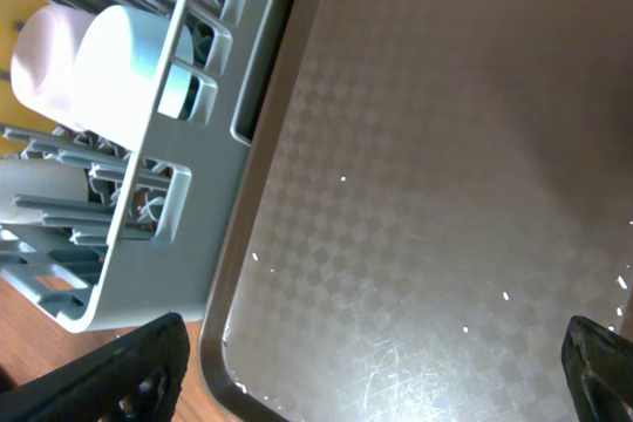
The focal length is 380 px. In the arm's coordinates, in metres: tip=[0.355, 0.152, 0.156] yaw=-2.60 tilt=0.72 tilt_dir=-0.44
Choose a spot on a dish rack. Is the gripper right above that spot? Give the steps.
Dish rack: at (135, 273)
Where the gripper would land: (483, 301)
Offset right in the image ≈ -0.229 m
Offset up in the image ≈ 0.014 m
Image right, in the arm's axes = (cos(yaw), sin(yaw)) = (cos(-2.60), sin(-2.60)) = (-0.857, -0.516)
Image up, in the arm's axes = (-sin(yaw), cos(yaw)) = (0.516, -0.857)
Move = offset right · image right + offset up · image up = -0.229 · (-0.857, -0.516) + 0.014 · (0.516, -0.857) = (0.203, 0.106) m
New position = tip + move = (0.355, 0.152) + (0.203, 0.106) = (0.558, 0.258) m
Distance to move = √(0.203² + 0.106²) = 0.229 m
Lined up (within 0.02 m)? 0.229 ≥ 0.02, so no
